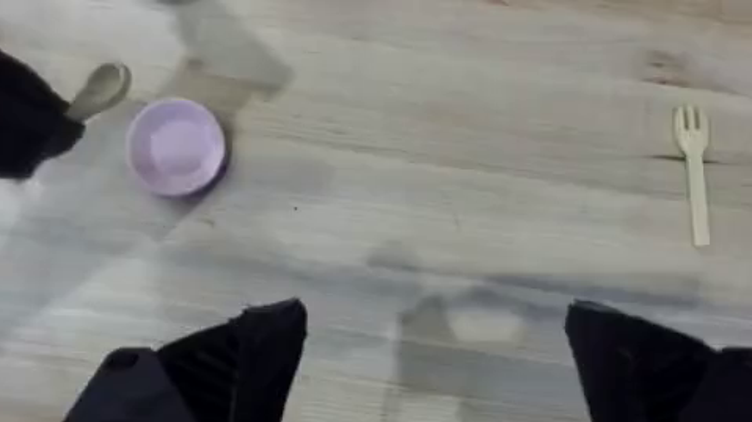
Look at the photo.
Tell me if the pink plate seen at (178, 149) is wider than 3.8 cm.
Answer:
Yes.
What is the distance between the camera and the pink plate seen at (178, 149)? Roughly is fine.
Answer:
47 cm or so.
